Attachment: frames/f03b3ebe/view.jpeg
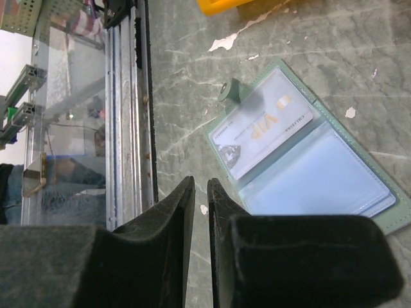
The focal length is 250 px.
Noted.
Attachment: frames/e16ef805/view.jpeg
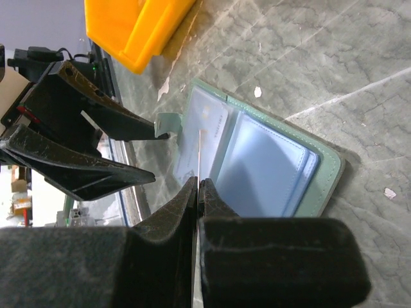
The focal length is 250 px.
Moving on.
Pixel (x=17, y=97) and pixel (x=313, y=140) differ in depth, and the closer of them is pixel (x=313, y=140).
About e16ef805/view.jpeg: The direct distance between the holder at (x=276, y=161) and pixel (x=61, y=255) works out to 13.4 cm.
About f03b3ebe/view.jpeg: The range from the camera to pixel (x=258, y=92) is 22.8 cm.
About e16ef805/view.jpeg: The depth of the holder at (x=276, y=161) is 15.5 cm.
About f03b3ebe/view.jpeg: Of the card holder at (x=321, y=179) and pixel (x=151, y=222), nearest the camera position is pixel (x=151, y=222).
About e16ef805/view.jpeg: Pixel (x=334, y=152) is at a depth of 12.9 cm.
